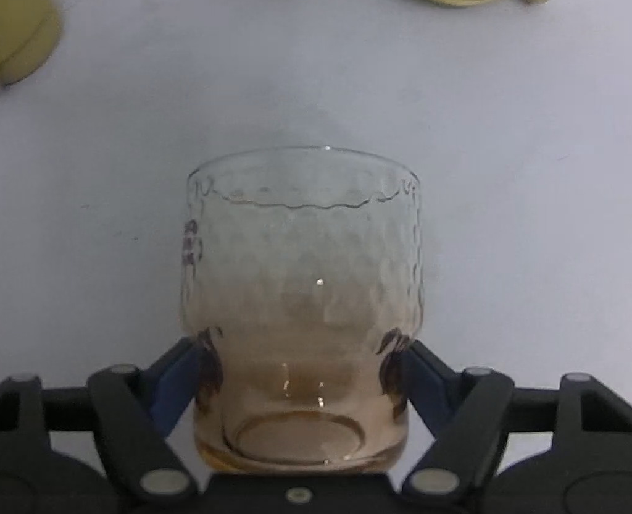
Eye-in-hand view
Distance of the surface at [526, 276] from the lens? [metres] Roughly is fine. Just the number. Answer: 0.18
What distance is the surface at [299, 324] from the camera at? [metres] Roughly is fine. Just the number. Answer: 0.12
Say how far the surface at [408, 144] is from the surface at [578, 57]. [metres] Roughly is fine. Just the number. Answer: 0.12
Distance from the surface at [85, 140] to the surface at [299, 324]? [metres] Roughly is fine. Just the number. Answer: 0.18
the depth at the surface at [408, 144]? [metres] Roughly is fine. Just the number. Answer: 0.20
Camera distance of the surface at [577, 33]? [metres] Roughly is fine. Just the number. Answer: 0.22
